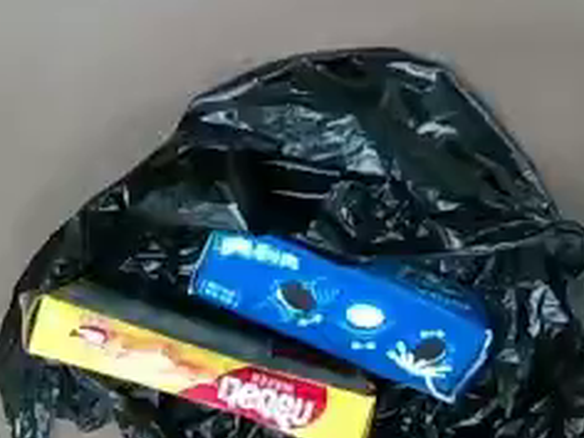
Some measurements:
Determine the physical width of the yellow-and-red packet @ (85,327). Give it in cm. I'd put it at 4.6 centimetres.
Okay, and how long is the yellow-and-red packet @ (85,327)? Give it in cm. 20.4 centimetres, roughly.
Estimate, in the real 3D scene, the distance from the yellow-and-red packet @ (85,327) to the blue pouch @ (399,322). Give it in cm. roughly 18.1 centimetres
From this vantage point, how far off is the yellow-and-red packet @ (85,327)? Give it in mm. Somewhere near 541 millimetres.
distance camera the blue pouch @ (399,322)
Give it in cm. Looks like 57.0 centimetres.
